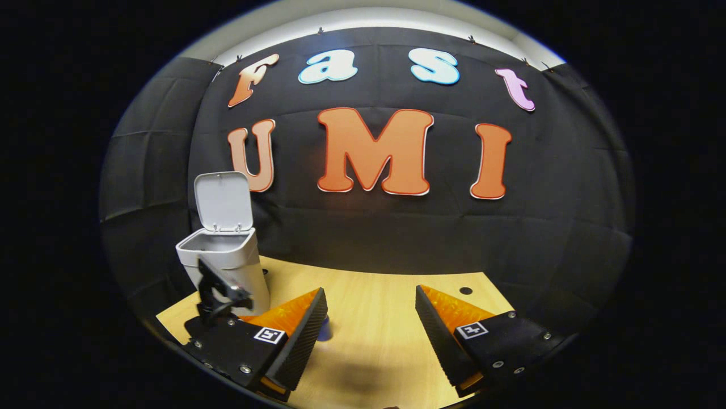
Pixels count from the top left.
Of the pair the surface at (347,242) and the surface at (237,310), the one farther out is the surface at (347,242).
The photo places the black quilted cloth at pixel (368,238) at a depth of 64.4 centimeters.
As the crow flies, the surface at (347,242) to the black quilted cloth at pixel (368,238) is 8.4 centimeters.
